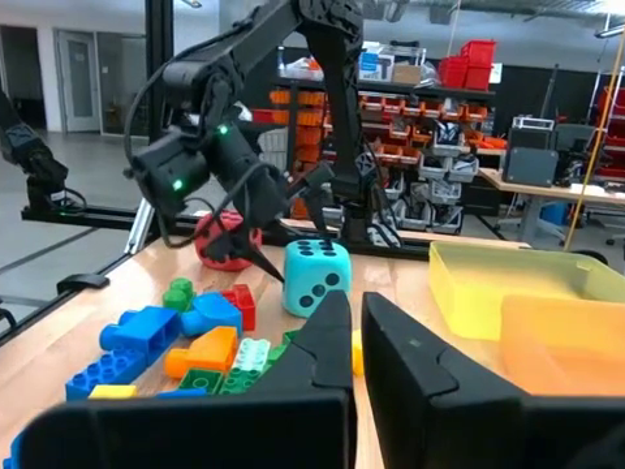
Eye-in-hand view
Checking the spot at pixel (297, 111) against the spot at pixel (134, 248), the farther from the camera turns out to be the spot at pixel (297, 111).
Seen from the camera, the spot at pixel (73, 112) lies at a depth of 4.97 meters.
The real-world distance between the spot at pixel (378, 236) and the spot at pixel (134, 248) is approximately 0.43 meters.
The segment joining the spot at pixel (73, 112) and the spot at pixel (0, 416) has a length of 5.52 meters.
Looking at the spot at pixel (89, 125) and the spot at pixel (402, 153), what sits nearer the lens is the spot at pixel (402, 153).
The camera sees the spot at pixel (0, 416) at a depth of 0.34 meters.
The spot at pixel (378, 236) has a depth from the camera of 0.80 meters.
